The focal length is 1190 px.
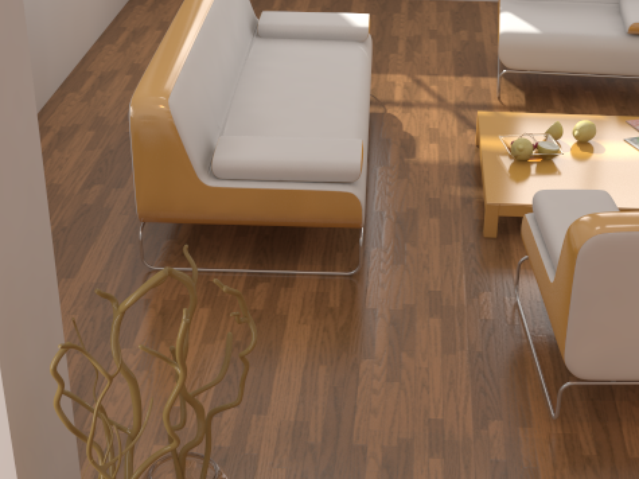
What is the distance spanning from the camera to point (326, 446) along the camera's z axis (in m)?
3.45

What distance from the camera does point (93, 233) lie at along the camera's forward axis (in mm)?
4688

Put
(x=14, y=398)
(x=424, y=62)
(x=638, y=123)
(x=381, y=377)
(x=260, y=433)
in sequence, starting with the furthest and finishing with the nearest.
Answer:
(x=424, y=62), (x=638, y=123), (x=381, y=377), (x=260, y=433), (x=14, y=398)

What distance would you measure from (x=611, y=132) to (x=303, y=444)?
8.16 feet

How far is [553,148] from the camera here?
4939mm

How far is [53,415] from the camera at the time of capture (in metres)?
2.35

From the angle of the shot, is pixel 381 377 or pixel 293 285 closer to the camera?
pixel 381 377

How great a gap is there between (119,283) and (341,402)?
1.10 meters

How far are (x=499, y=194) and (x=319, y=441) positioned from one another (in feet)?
5.21

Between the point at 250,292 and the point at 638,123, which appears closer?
the point at 250,292

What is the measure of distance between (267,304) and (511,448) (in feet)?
3.69

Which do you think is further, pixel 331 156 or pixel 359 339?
pixel 331 156

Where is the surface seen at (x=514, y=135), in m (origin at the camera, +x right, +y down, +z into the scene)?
(0.83, -0.44, 5.10)

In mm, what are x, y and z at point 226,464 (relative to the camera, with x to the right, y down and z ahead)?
(-264, 641, 3367)

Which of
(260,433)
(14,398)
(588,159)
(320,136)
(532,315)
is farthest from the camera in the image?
(588,159)

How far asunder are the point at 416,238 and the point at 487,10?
3.27 metres

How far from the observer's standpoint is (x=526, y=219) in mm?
4025

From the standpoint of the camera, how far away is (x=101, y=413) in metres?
2.18

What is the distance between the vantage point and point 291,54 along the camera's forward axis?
5.52 metres

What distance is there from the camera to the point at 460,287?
4.31m

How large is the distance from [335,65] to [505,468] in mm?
2538

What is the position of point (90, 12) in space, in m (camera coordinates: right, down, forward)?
(-1.27, -1.26, 6.76)

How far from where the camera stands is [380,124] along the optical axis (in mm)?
5752
